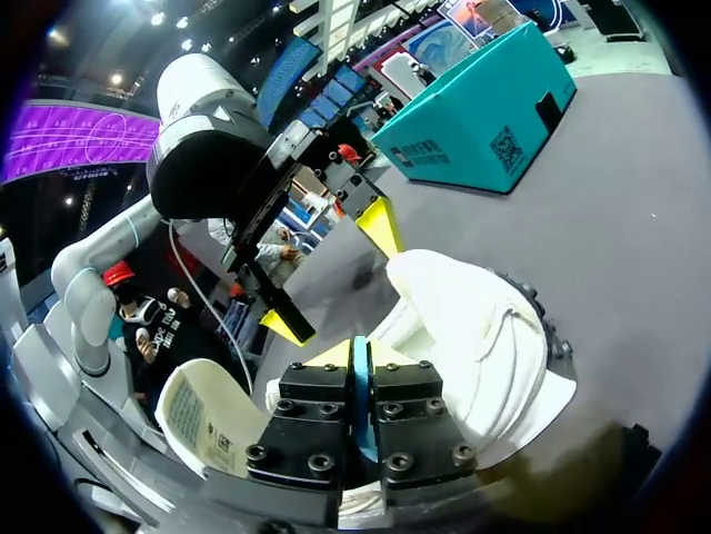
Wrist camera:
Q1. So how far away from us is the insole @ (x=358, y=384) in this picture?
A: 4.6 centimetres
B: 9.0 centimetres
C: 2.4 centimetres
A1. B

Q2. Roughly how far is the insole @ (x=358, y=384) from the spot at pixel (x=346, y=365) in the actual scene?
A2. 1.2 centimetres

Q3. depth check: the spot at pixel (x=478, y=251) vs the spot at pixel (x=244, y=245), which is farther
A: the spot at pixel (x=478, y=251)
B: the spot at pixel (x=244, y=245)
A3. A

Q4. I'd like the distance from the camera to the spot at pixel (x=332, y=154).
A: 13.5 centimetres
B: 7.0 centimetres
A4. A

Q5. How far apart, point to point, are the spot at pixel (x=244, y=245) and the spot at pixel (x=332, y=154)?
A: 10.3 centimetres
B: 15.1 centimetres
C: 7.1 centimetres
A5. A

